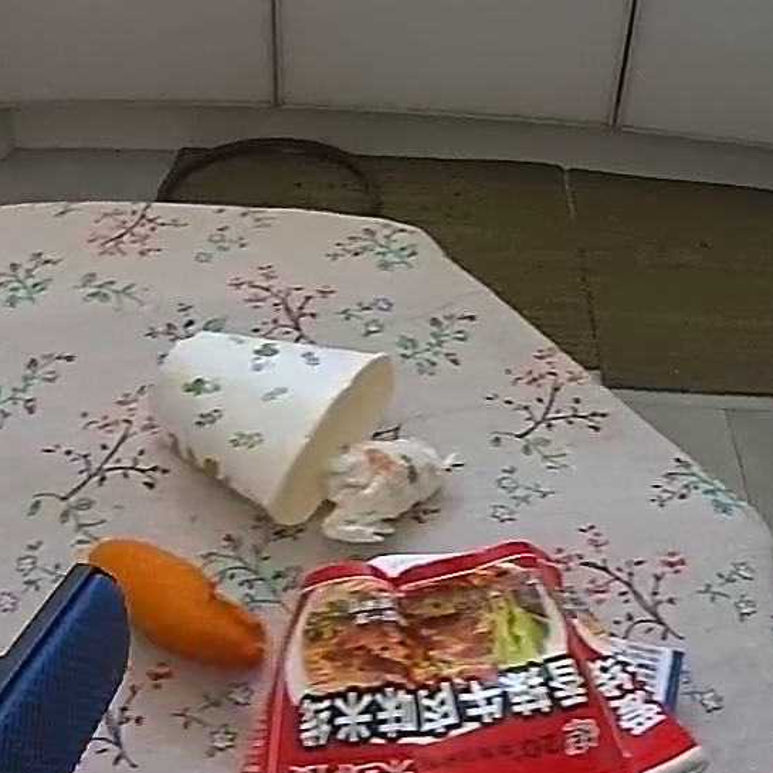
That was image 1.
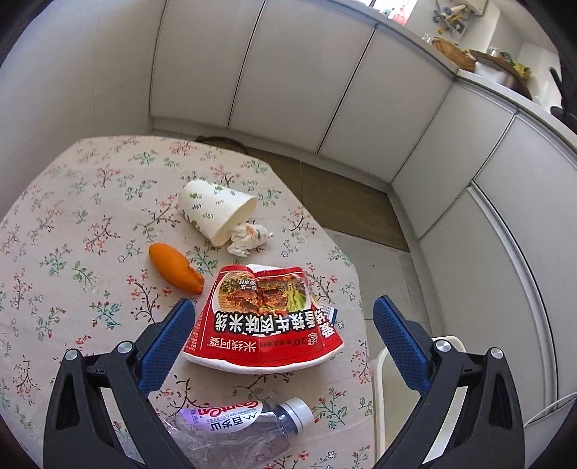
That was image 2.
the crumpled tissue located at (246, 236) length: 5.3 cm.
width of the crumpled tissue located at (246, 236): 3.3 cm.
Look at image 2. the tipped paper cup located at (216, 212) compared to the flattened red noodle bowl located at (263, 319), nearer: The flattened red noodle bowl.
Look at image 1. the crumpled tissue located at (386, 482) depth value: 32.6 cm.
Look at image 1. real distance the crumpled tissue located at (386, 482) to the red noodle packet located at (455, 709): 11.9 cm.
